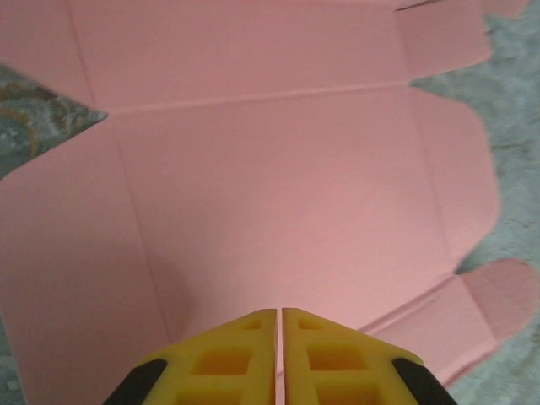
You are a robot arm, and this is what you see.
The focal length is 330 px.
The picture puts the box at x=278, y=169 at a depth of 131 millimetres.
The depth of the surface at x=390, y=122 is 161 millimetres.
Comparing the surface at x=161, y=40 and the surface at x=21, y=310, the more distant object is the surface at x=161, y=40.
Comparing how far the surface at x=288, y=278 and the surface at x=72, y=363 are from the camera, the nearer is the surface at x=72, y=363.
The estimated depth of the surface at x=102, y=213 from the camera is 102 millimetres.
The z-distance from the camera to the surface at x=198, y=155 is 117 millimetres.
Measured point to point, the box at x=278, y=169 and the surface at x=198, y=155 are 32 millimetres apart.
